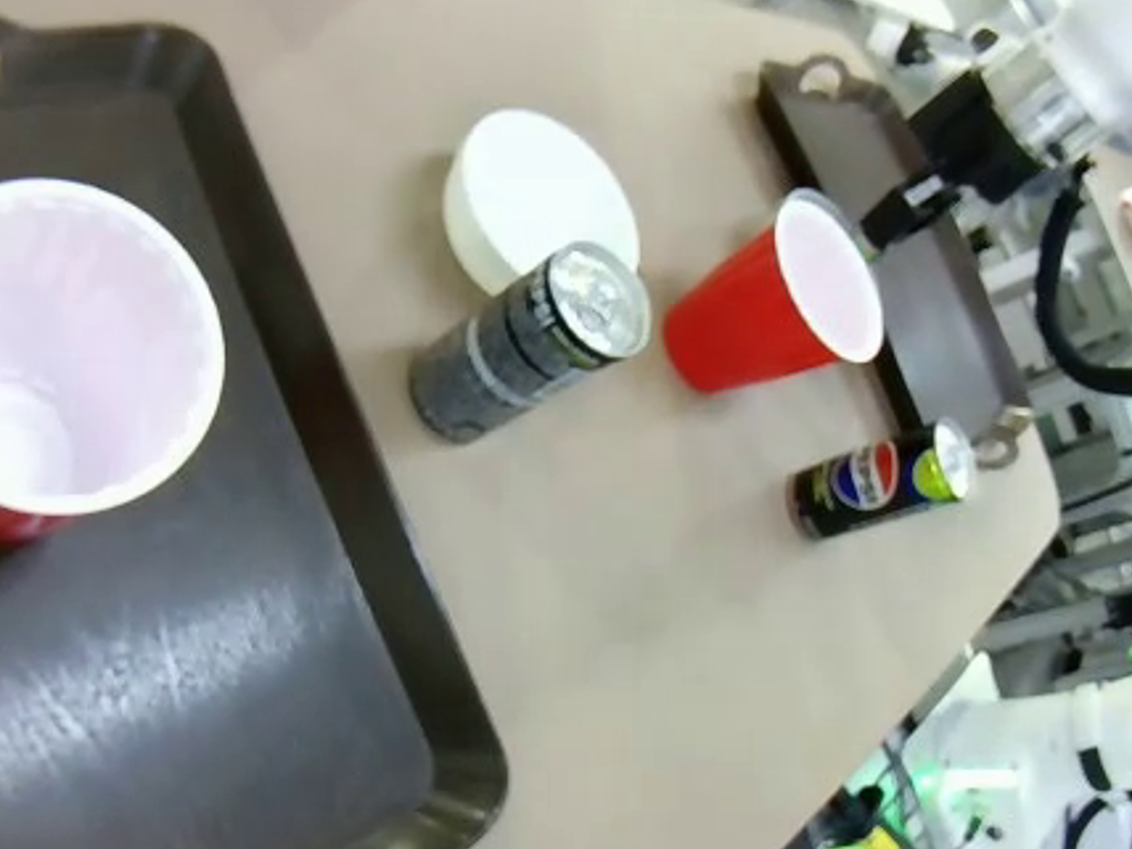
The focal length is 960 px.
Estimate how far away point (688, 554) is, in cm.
53.9
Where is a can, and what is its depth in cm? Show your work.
Position in the image: (577, 316)
Edges: (501, 294), (553, 392)
Size in the image = sqrt((553 - 501)**2 + (392 - 294)**2) = 111 px
Actual size ~ 4.6 cm
Depth = focal length * actual size / size in the image = 960 * 4.6 / 111 = 39.8 cm
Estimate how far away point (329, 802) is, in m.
0.369
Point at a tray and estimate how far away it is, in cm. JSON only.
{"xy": [9, 778], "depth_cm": 29.4}
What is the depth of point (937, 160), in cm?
57.4
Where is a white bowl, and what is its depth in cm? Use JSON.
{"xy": [532, 191], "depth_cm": 46.1}
